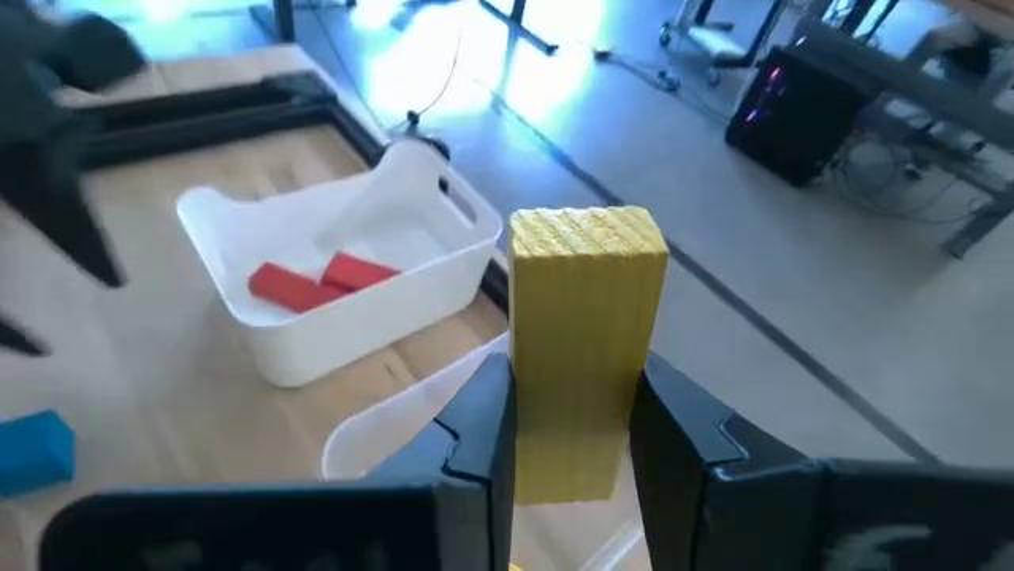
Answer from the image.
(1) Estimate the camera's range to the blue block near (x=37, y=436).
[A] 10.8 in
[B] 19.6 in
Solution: A
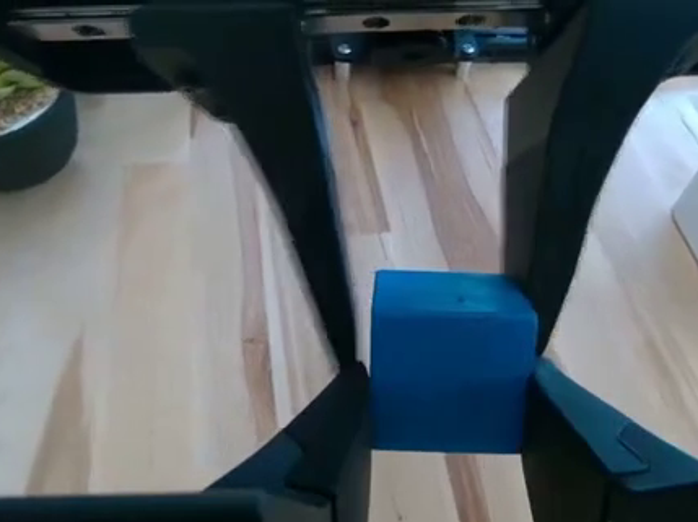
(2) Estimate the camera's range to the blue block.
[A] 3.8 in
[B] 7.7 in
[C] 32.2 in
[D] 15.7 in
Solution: A
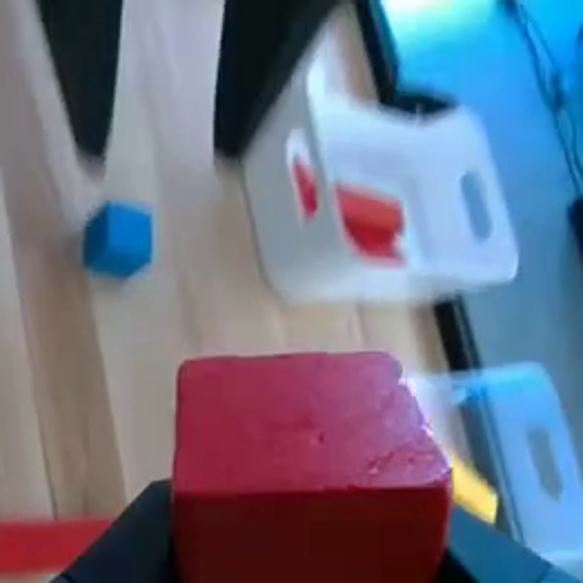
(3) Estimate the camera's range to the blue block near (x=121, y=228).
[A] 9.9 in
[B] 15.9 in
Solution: B
